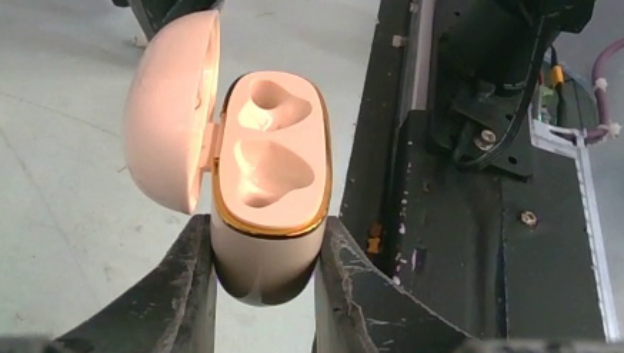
Give me the range from the camera to pixel x=433, y=183.
1. 0.366 m
2. 0.180 m
3. 0.744 m
4. 0.089 m
Answer: 1
What's the z-distance of pixel x=17, y=153 from the camera?
1. 0.293 m
2. 0.168 m
Answer: 1
Who's closer to the camera, pixel x=40, y=73 or pixel x=349, y=87?
1. pixel x=349, y=87
2. pixel x=40, y=73
Answer: 2
How far off is pixel x=583, y=36 from whoever took this picture?
1. 1.705 m
2. 0.538 m
3. 0.958 m
4. 0.303 m
Answer: 2
